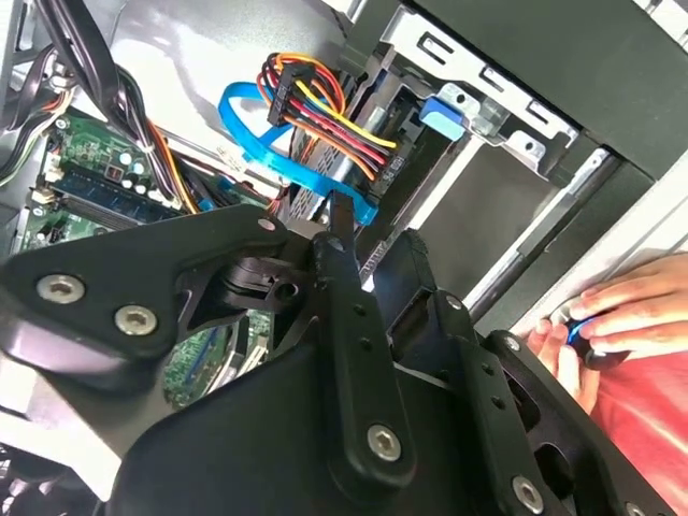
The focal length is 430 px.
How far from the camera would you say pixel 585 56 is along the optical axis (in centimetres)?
13.6

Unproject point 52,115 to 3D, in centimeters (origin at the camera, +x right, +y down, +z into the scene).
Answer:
(-18.2, -8.7, 26.4)

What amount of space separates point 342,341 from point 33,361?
0.165 ft

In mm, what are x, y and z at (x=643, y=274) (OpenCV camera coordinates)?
(289, 19, 404)

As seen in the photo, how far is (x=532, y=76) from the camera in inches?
5.44

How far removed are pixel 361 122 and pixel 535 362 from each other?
0.372 ft

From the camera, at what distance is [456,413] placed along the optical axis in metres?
0.088

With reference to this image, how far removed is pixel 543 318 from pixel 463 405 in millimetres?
405

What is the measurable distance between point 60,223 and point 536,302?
326mm

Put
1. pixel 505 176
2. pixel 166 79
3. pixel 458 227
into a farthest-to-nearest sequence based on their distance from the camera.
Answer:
pixel 166 79 → pixel 458 227 → pixel 505 176

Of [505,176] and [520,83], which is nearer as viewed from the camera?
[520,83]

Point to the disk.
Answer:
[390, 161]

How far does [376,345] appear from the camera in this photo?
85mm

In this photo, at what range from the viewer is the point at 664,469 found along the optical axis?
1.657 ft

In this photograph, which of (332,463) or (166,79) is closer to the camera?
(332,463)

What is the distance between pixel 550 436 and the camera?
0.334 ft

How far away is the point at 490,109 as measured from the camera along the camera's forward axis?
16.1cm

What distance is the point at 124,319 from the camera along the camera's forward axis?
69 millimetres
